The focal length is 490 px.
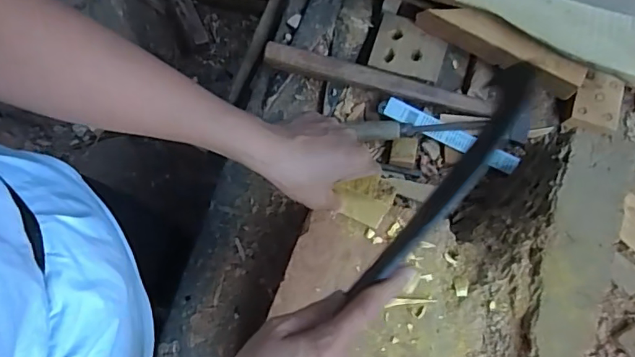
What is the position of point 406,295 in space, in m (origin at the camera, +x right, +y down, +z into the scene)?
(0.091, 0.119, 0.499)

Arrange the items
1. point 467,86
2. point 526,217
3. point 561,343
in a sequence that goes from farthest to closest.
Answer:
1. point 467,86
2. point 526,217
3. point 561,343

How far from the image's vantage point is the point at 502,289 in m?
0.520

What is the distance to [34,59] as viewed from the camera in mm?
271

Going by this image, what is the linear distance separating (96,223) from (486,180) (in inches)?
19.88

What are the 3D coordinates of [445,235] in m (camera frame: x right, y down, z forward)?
(0.137, 0.060, 0.523)

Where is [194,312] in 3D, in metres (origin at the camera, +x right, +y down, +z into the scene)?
(-0.160, 0.175, 0.640)

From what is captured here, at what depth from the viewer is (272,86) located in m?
0.710

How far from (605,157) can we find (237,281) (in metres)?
0.465

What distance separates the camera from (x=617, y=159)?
541 millimetres

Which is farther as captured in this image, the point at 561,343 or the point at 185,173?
the point at 185,173

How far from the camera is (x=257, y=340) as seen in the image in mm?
352

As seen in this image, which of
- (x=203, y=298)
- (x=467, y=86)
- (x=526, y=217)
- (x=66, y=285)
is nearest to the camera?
(x=66, y=285)

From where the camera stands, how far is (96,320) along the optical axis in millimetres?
344

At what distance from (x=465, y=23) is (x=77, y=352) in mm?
603

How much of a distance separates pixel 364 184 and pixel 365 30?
0.367m

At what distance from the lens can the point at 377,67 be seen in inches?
27.33

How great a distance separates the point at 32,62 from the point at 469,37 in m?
0.564

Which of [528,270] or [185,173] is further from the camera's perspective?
[185,173]

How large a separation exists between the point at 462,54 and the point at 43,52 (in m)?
0.613

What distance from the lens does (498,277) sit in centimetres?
52.6

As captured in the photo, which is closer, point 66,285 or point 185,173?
point 66,285

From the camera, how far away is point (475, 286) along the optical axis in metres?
0.521
